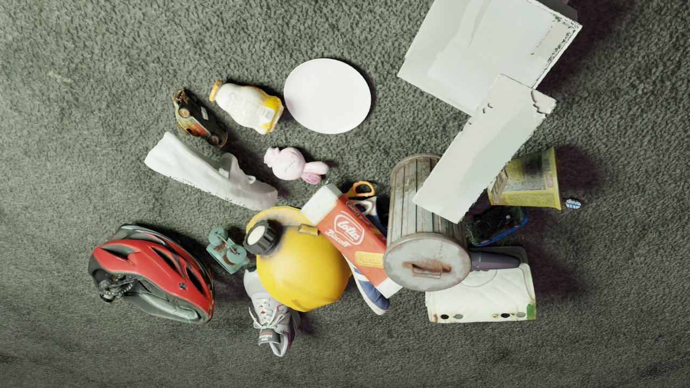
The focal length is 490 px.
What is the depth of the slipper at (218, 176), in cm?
83.1
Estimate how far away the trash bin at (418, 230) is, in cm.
79.5
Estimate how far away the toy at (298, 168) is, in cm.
85.2
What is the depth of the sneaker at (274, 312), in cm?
112.5
